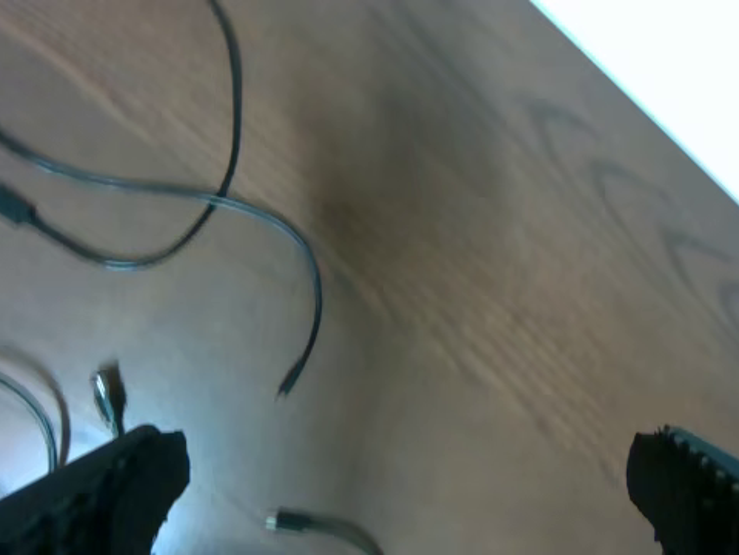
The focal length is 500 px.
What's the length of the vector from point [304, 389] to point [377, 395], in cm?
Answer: about 5.9 centimetres
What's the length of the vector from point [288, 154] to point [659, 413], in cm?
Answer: about 42.5 centimetres
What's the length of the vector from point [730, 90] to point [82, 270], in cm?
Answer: about 56.4 centimetres
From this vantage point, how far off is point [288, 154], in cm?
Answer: about 40.5 centimetres
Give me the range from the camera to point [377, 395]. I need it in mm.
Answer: about 400 millimetres
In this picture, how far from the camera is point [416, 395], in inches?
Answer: about 16.1 inches
